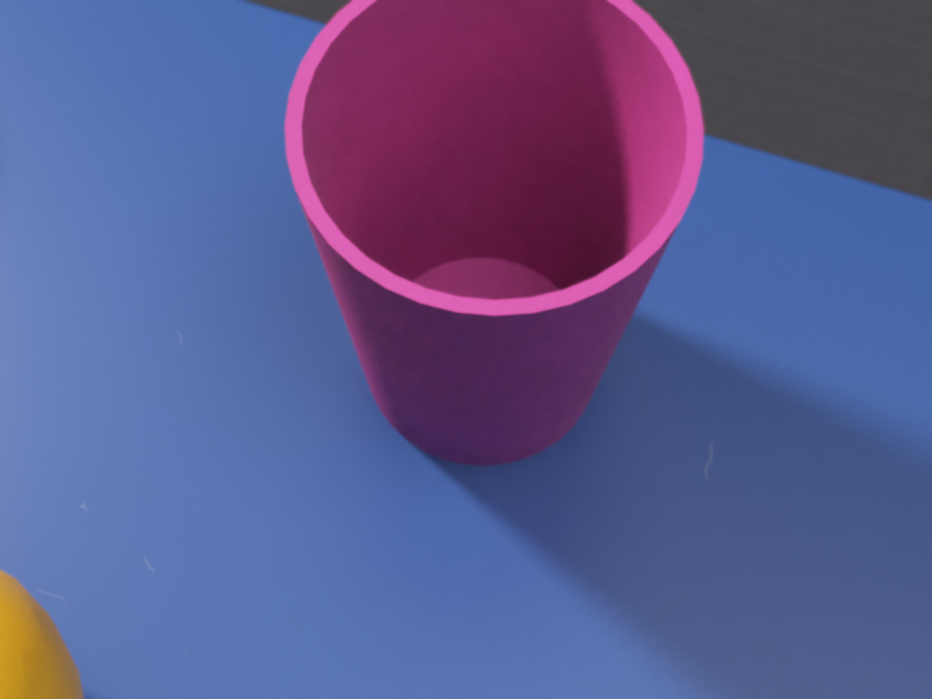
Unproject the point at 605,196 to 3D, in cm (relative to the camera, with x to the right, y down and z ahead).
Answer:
(2.9, -3.2, 40.7)

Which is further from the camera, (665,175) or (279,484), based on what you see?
(279,484)

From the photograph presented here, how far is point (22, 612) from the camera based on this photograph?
362 millimetres

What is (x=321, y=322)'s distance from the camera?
44.8 centimetres

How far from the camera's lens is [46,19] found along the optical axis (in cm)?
48.2

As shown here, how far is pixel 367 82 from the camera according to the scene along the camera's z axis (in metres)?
0.380

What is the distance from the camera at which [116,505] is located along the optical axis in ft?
1.406

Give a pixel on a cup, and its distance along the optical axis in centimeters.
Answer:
(491,203), 43.3 centimeters

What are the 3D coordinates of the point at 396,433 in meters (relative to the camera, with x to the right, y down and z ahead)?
(-0.016, 0.019, 0.437)

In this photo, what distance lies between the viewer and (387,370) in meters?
0.391

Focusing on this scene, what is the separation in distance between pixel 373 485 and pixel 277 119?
9.8 cm

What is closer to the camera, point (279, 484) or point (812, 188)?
point (279, 484)

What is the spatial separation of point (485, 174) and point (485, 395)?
6.2 centimetres

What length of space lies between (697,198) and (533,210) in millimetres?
52

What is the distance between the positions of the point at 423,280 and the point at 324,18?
37.6 centimetres

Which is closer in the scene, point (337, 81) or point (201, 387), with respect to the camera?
point (337, 81)

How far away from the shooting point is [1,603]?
1.177 ft

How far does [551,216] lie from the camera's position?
16.90 inches
